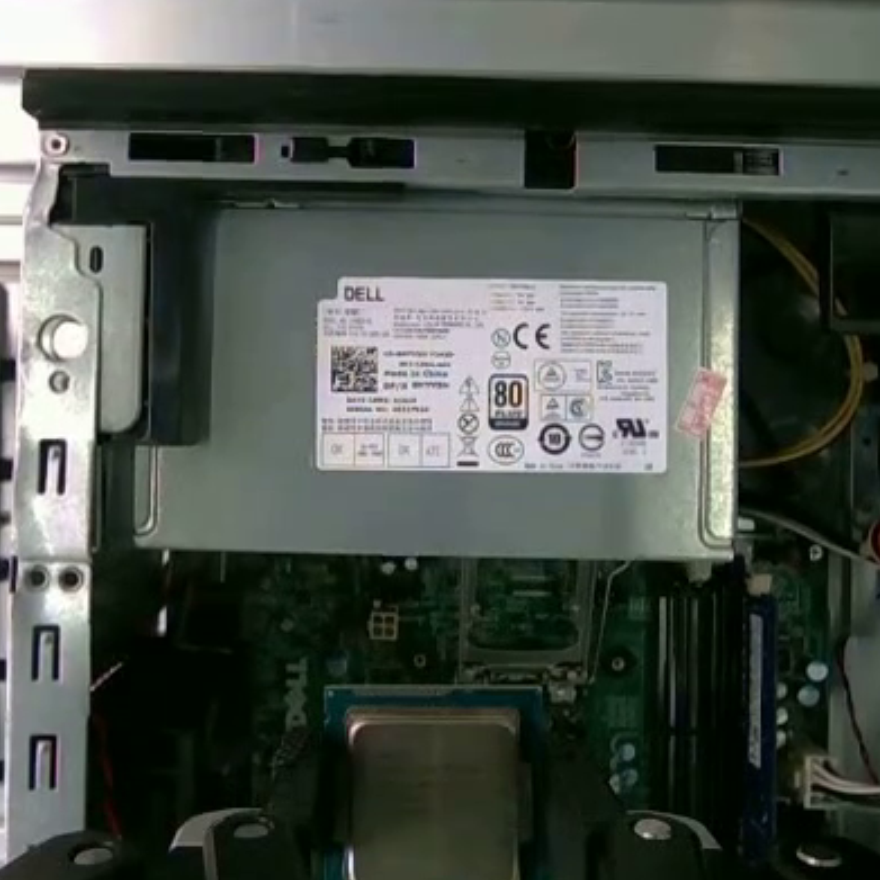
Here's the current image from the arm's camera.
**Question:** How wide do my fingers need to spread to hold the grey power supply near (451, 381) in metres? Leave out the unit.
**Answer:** 0.079

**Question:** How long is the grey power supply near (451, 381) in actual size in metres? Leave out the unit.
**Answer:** 0.116

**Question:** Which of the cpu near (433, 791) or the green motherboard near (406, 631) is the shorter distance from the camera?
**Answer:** cpu

